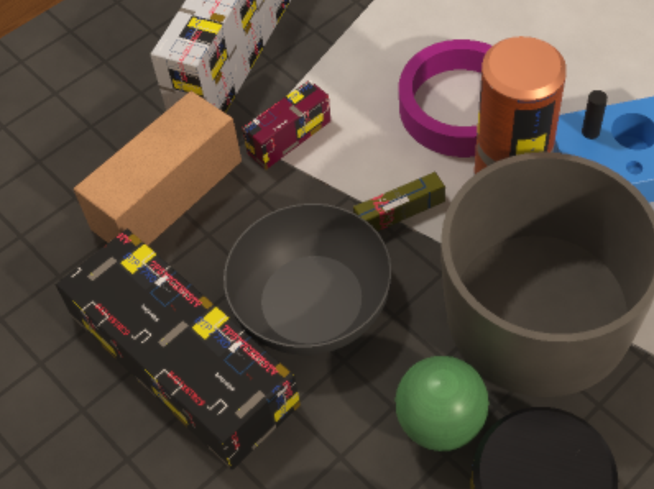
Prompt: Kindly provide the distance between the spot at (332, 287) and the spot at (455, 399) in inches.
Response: 5.6

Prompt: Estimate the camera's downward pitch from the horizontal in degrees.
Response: 57

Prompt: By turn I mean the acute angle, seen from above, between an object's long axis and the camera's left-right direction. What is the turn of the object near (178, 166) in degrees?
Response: 49

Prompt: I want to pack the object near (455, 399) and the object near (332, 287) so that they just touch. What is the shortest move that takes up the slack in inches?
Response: 1.6

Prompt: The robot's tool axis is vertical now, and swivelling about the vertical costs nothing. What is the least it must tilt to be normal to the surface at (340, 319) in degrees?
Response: 1

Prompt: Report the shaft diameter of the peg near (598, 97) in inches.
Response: 0.5

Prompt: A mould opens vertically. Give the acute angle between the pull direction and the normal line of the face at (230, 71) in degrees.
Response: 90

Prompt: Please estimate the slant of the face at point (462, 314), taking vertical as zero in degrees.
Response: 3

